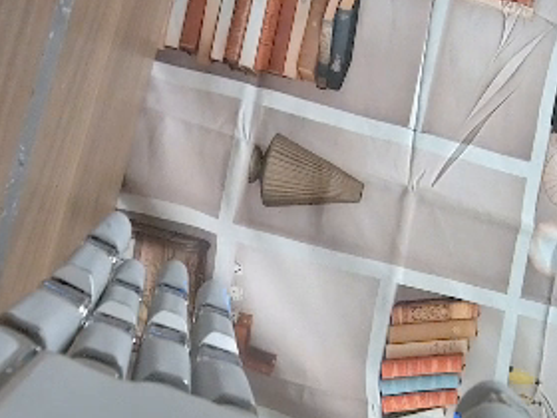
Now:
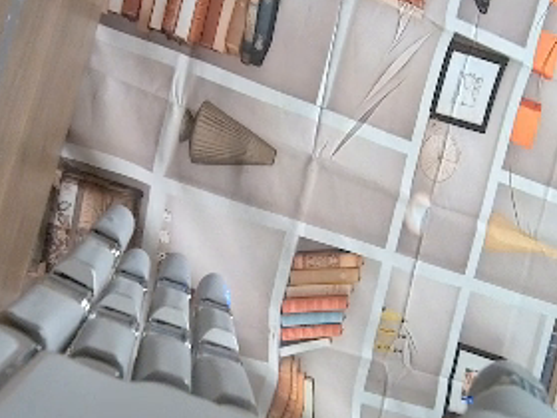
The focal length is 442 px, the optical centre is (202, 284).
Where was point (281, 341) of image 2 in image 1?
[383, 414]
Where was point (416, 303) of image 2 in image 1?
[553, 360]
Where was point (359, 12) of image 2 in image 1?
[453, 19]
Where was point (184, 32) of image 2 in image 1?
[249, 61]
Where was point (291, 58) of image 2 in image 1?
[375, 77]
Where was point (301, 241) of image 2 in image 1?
[400, 290]
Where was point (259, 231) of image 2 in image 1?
[348, 281]
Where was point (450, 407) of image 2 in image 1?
out of view
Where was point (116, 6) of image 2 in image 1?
[173, 41]
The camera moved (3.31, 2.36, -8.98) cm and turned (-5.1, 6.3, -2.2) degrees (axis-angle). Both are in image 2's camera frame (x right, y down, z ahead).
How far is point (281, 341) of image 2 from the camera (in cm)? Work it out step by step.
In image 1: (383, 414)
Lens distortion: small, but non-square pixels can throw off triangulation
Depth ≈ 63.6 cm
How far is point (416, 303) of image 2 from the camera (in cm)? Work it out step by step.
In image 1: (553, 360)
Lens distortion: small
Corrected for the turn = (553, 360) rotated by (5.1, -6.3, 2.2) degrees = (474, 327)
Shift in x = 474 − 416 = 58 px
Pixels from centre = 474 − 202 = 272 px
Depth = (focal length × move right − pixels from centre × move ahead) ÷ shift = (442 × 3.31 − 272 × (-8.98)) ÷ 58 = (1463.02 − (-2442.56)) ÷ 58 = 3905.58 ÷ 58 = 67.3 cm
